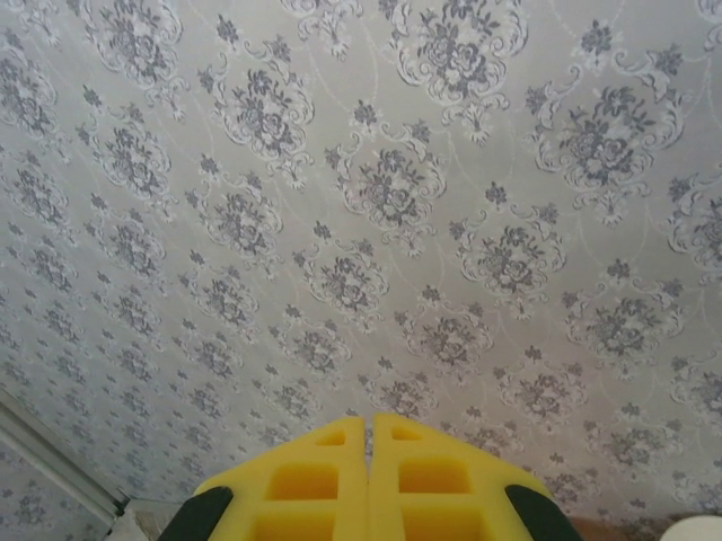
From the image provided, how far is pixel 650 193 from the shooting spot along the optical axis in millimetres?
229

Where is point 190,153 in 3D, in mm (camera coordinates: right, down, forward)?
(-115, -78, 292)

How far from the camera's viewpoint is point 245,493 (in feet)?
0.205

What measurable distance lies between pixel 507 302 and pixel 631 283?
0.241 ft

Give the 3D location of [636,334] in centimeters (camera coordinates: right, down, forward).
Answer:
(17.7, 4.1, 28.2)

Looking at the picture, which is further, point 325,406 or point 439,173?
point 325,406

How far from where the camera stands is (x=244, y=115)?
26.5 cm

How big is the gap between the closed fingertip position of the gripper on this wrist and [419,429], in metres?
0.016

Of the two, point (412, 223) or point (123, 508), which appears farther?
point (123, 508)

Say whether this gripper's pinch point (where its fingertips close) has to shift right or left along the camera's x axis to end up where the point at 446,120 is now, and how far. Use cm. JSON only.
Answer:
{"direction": "right", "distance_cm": 4.4}

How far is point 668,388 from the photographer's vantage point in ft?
0.988

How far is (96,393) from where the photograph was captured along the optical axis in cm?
54.3

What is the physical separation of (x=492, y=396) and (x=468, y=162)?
0.199 metres

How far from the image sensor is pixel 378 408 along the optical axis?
0.403m

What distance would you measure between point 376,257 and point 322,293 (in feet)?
0.193

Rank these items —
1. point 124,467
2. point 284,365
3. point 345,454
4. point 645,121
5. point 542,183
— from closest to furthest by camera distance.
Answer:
point 345,454 → point 645,121 → point 542,183 → point 284,365 → point 124,467

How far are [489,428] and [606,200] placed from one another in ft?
0.741

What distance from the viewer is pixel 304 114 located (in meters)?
0.254

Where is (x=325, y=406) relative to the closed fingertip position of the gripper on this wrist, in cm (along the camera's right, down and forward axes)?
(-3.7, 9.5, 33.0)

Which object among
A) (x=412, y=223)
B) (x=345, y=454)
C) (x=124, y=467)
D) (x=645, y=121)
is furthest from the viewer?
(x=124, y=467)

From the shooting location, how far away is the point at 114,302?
0.416 metres

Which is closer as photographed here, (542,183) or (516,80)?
(516,80)

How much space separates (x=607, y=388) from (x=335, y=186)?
241 millimetres

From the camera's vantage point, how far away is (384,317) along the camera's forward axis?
333 millimetres

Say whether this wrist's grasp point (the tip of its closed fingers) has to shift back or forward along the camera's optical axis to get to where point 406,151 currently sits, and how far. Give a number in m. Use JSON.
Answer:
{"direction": "forward", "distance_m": 0.158}

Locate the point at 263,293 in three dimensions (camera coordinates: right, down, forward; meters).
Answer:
(-0.079, 0.018, 0.353)

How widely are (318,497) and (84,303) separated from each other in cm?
44.6
